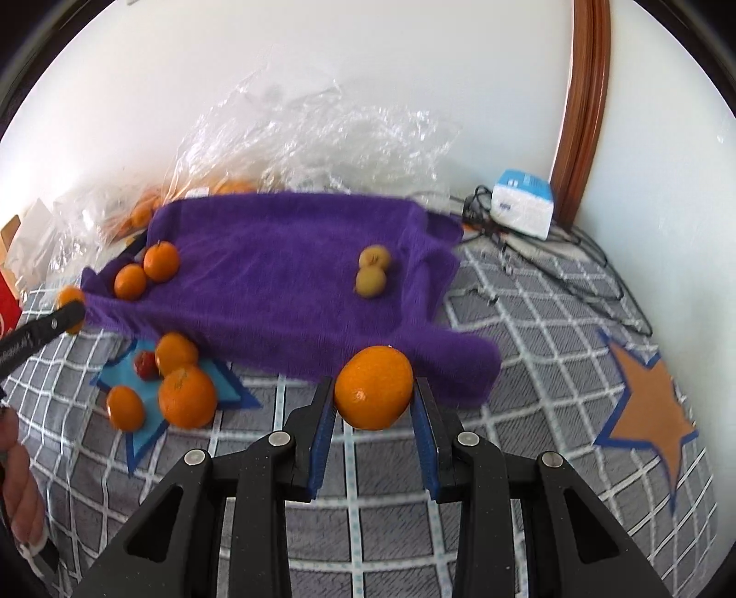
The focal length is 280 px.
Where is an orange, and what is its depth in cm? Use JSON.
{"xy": [374, 387], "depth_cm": 10.1}
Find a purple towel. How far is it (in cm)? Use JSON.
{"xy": [261, 293], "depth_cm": 22.7}
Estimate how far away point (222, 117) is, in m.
0.292
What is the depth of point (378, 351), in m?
0.114
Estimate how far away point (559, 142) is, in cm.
38.7
